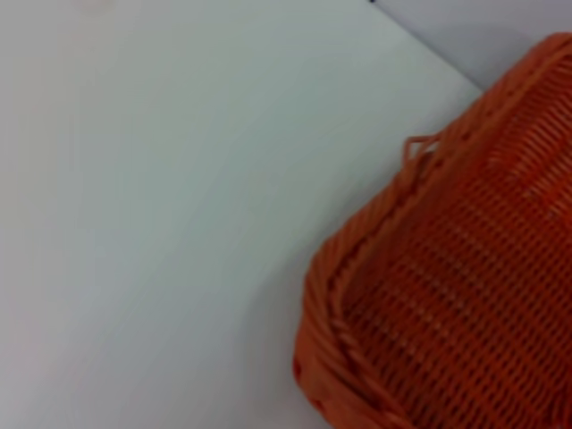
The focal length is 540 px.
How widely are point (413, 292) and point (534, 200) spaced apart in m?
0.131

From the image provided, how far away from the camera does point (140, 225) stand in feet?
0.886

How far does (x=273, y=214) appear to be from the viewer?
12.03 inches

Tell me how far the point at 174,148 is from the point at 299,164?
3.01 inches

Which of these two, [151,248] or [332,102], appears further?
[332,102]

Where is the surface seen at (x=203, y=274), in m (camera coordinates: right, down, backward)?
(-0.038, 0.029, -0.272)

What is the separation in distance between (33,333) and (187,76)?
16.9 cm

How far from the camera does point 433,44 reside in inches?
17.06

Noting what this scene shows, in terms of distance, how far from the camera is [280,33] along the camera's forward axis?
1.229 ft

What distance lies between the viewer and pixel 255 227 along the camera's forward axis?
0.972 ft

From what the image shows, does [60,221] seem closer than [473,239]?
Yes

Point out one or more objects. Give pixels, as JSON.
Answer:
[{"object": "strand", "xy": [420, 147]}]

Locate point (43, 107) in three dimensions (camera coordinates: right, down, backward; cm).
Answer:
(-11.9, -5.5, -27.7)

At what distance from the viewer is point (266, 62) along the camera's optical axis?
0.357 meters

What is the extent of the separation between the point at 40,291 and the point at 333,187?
0.173 meters

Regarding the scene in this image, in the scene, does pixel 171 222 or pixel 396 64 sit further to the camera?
pixel 396 64

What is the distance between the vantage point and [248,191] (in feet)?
1.001

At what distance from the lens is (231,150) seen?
31.3 cm
